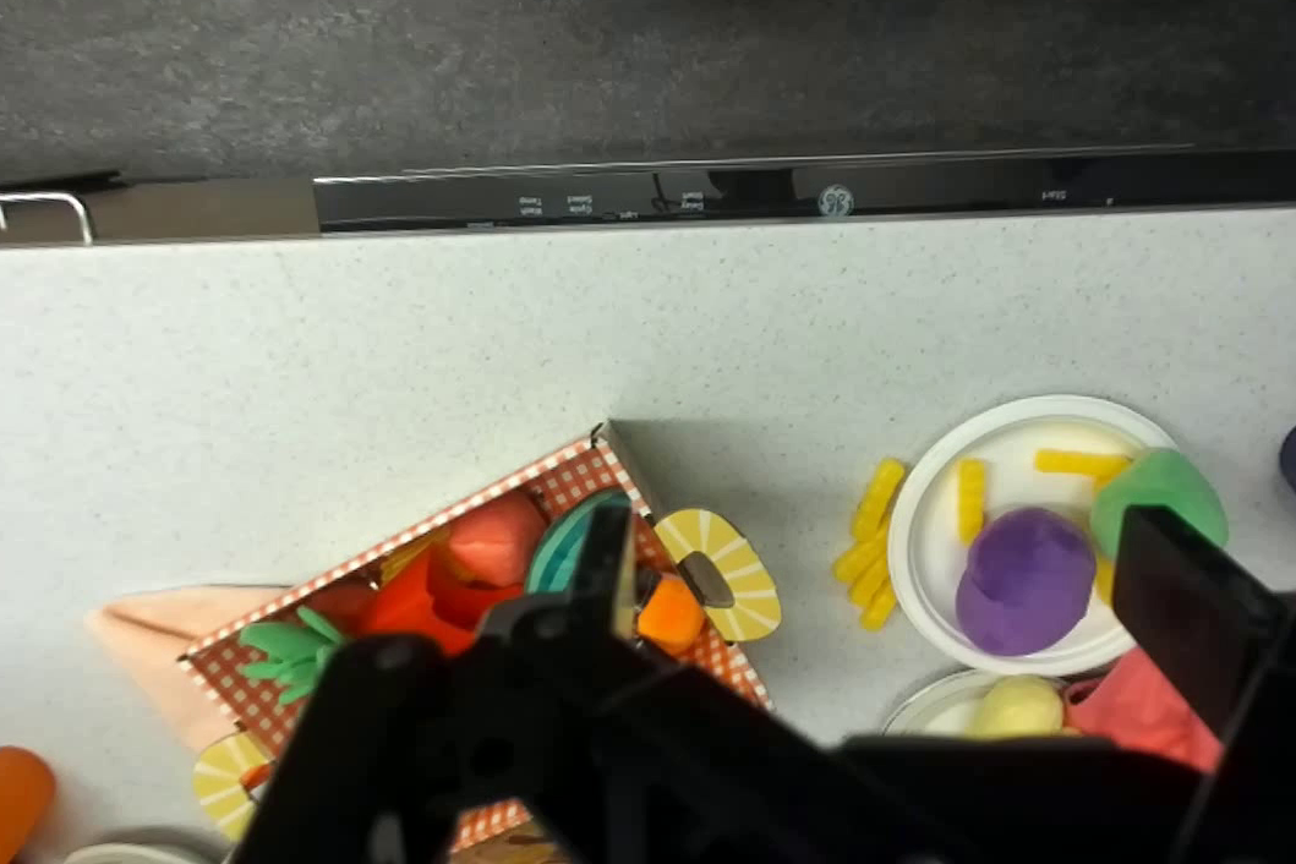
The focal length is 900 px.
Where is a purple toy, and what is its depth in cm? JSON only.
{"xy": [1024, 590], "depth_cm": 46.9}
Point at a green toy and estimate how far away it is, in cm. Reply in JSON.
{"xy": [295, 645], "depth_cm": 46.5}
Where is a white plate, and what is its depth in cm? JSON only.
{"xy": [1089, 425], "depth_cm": 49.2}
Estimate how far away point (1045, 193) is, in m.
0.517
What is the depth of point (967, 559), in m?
0.499
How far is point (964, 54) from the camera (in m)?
1.193
